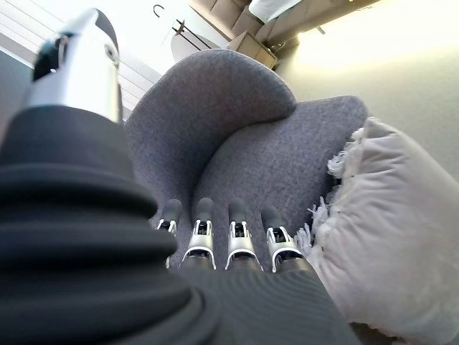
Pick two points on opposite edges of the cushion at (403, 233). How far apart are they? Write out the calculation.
Physical span ≈ 32.3 cm
Opposite edges: (370, 326), (431, 158)
Span in pixels = √((431 - 370)² + (326 - 158)²) = 179 px
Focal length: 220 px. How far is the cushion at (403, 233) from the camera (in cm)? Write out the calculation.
Depth = focal length × physical span / span in pixels = 220 × 32.3 / 179 = 39.7 cm
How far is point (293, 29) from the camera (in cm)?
154.3
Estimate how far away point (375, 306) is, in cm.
38.8
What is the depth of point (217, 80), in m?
0.777
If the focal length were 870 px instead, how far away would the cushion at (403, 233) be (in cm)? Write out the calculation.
Depth = focal length × physical span / span in pixels = 870 × 32.3 / 179 = 157.0 cm
